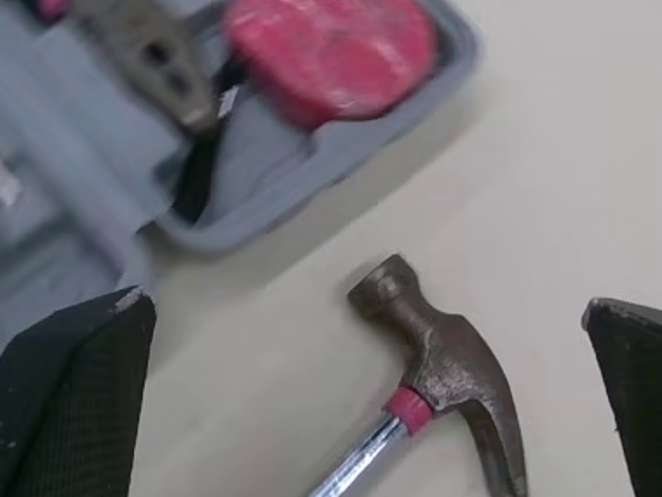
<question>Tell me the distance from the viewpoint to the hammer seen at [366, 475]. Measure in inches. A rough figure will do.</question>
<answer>Roughly 7 inches</answer>
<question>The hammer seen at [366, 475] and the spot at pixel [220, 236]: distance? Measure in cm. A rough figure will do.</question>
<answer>Roughly 7 centimeters</answer>
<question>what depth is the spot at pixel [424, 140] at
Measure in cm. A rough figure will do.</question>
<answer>Roughly 22 centimeters</answer>
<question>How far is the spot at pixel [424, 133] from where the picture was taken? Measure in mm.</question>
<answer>Roughly 217 millimeters</answer>
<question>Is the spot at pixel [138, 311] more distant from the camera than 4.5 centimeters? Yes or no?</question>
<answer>Yes</answer>
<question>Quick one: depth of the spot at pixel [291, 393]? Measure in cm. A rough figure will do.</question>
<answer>Roughly 18 centimeters</answer>
